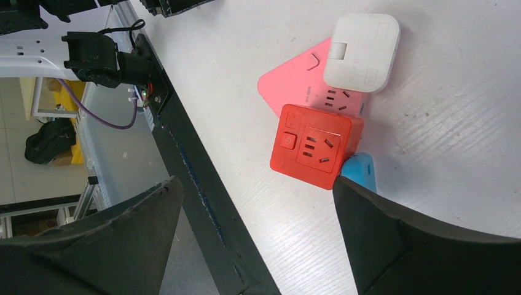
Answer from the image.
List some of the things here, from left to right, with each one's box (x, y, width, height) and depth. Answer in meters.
1. black bag: [25, 118, 51, 46], 2.552 m
2. pink power strip: [257, 38, 110, 79], 0.274 m
3. red power socket: [270, 104, 94, 86], 0.213 m
4. blue plastic object: [341, 153, 36, 39], 0.202 m

